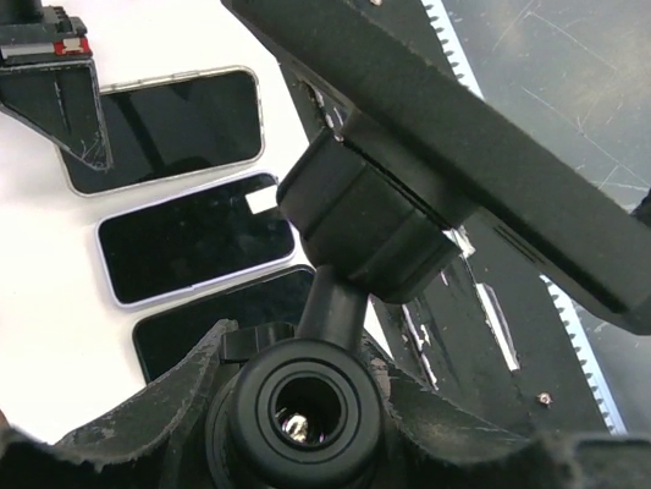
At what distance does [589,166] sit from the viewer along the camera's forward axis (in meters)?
0.441

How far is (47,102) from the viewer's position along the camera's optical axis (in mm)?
330

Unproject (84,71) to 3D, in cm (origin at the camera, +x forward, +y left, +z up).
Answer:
(32.8, 15.2, 10.9)

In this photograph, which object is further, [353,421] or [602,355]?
[602,355]

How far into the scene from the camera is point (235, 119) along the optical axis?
0.428 metres

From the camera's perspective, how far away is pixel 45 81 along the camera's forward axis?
1.056 feet

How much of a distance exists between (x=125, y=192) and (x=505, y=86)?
323mm

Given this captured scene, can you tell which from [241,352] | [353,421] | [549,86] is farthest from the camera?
[549,86]

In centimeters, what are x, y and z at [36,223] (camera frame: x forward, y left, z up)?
(40.9, 23.2, 1.7)

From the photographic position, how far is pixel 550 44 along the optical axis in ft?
1.498

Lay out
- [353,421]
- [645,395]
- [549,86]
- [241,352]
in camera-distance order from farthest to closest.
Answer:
[549,86] → [645,395] → [241,352] → [353,421]

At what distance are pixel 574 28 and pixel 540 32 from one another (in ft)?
0.096

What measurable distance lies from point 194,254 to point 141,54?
0.176m

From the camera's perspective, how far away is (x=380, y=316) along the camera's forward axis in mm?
418

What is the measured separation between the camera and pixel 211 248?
0.407 metres

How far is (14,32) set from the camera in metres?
0.295

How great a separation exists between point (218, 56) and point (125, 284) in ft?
0.661

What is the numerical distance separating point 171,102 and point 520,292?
1.043 ft

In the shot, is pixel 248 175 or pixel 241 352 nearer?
pixel 241 352

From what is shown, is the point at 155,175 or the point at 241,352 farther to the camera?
the point at 155,175

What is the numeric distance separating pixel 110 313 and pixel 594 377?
0.382 metres

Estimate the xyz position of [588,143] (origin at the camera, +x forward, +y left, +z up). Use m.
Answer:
(0.445, -0.213, 0.082)

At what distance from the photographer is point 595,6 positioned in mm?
464
